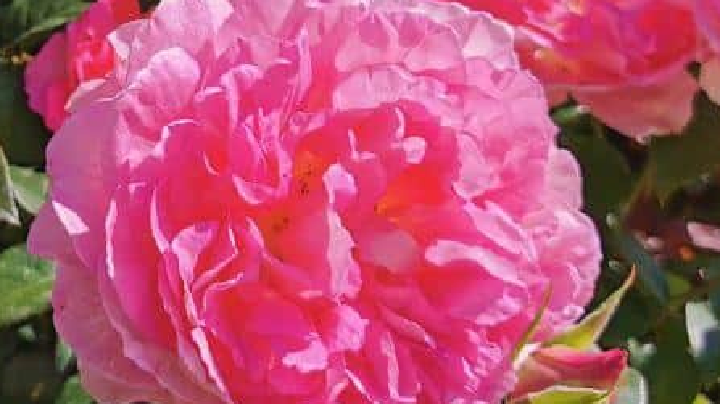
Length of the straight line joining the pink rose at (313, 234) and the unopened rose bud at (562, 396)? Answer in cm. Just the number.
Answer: 5.7
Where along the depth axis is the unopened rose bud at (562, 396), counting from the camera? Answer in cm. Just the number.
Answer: 38.2
